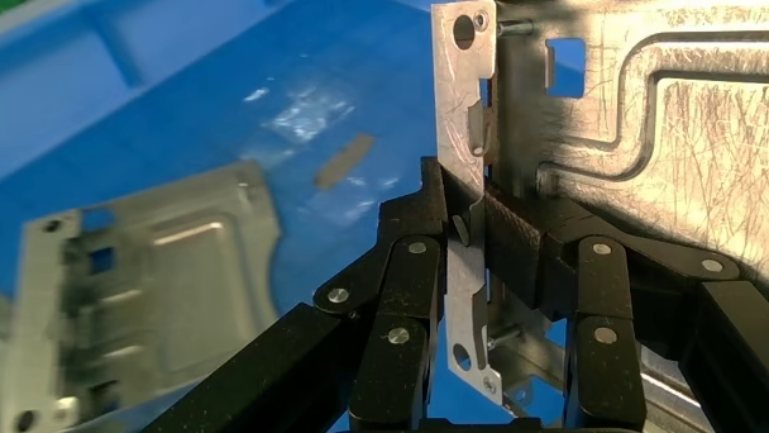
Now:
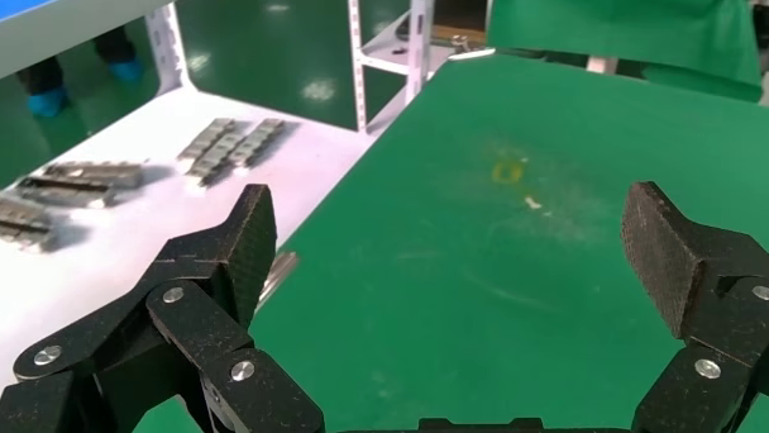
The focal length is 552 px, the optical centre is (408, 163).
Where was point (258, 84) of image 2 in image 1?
hidden
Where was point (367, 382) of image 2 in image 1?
out of view
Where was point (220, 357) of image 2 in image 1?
on the gripper
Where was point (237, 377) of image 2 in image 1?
on the gripper
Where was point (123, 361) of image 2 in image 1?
on the gripper
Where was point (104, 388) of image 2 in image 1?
on the gripper
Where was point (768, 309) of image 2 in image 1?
on the gripper
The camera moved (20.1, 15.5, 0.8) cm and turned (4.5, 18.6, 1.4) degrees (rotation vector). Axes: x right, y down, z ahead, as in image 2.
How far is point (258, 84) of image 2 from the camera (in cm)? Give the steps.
In image 1: hidden, so can't triangulate
Estimated depth ≈ 276.0 cm
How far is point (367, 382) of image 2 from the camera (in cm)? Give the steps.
In image 1: out of view, so can't triangulate
Estimated depth ≈ 43.4 cm
